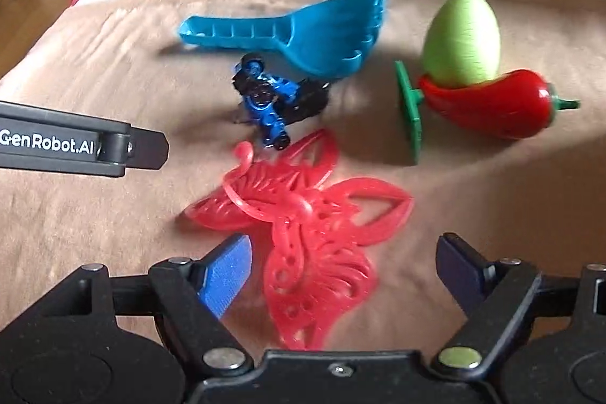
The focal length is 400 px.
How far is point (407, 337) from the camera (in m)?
0.182
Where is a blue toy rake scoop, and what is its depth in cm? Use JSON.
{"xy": [327, 38], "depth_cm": 30.9}
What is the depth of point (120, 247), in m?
0.240
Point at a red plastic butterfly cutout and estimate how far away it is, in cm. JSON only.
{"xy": [318, 272], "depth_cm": 20.0}
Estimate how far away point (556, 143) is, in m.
0.226
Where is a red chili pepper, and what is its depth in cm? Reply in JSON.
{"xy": [511, 106], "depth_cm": 21.1}
